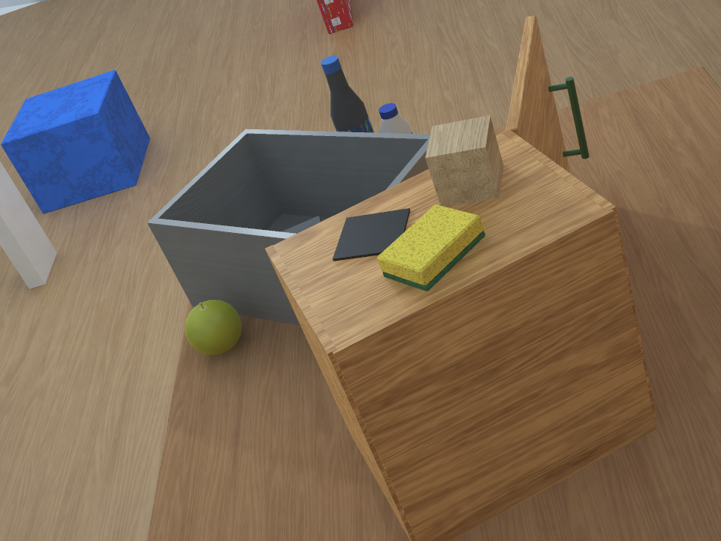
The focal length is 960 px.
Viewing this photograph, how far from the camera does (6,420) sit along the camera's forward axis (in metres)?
2.560

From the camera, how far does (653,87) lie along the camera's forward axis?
5.373ft

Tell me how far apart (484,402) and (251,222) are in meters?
0.770

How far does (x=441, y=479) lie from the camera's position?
98.5 centimetres

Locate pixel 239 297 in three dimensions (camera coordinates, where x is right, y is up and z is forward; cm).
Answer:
(-18.3, -4.0, 145.7)

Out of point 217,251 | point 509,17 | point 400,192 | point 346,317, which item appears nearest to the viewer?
point 346,317

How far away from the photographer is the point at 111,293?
9.531 feet

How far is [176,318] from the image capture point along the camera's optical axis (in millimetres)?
2687

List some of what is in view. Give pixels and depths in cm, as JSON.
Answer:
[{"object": "block", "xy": [465, 161], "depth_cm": 95.1}, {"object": "sponge", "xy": [431, 247], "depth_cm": 89.6}]

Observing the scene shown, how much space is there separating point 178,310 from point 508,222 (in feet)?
6.256

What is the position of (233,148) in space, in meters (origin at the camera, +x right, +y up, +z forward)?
(-0.208, 0.200, 1.572)

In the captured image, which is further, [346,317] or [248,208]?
[248,208]

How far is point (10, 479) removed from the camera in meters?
2.362

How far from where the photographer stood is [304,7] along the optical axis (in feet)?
14.235

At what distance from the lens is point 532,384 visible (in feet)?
3.171

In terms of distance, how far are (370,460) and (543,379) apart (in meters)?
0.213

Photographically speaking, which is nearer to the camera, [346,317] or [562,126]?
[346,317]

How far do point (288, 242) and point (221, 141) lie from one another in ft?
8.357
